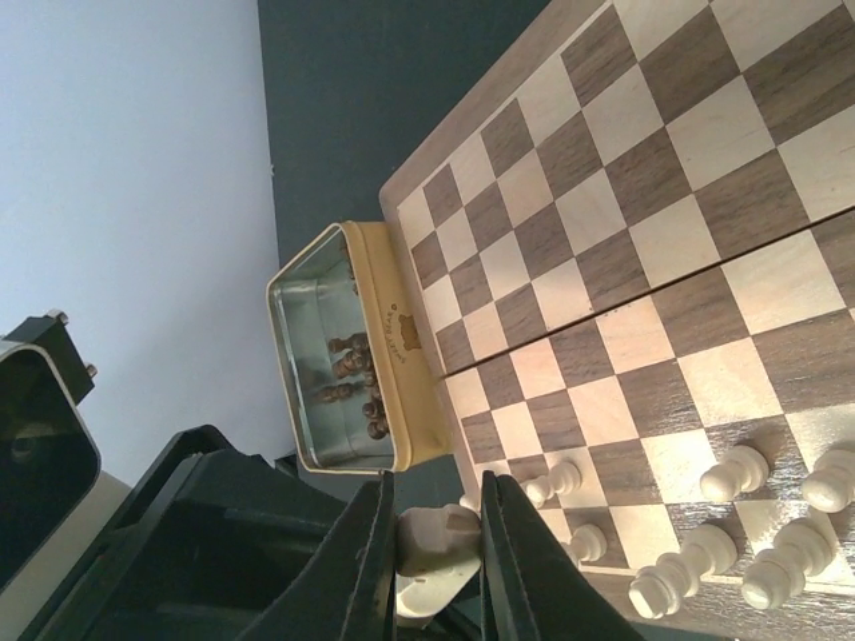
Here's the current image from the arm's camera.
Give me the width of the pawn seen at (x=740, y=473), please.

1.4 cm.

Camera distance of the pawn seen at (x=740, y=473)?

18.4 cm.

